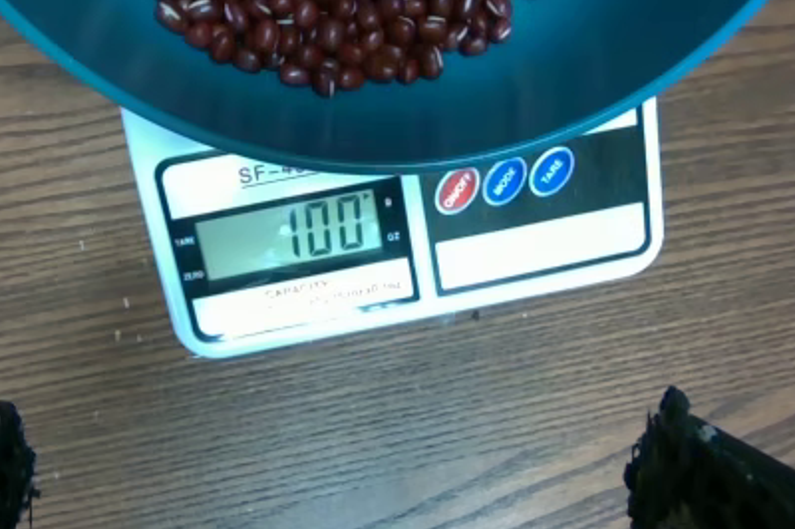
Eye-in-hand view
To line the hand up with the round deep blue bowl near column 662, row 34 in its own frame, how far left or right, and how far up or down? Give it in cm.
5.8cm to the right, 5.0cm up

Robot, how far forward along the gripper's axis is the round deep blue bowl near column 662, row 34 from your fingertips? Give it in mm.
around 48mm

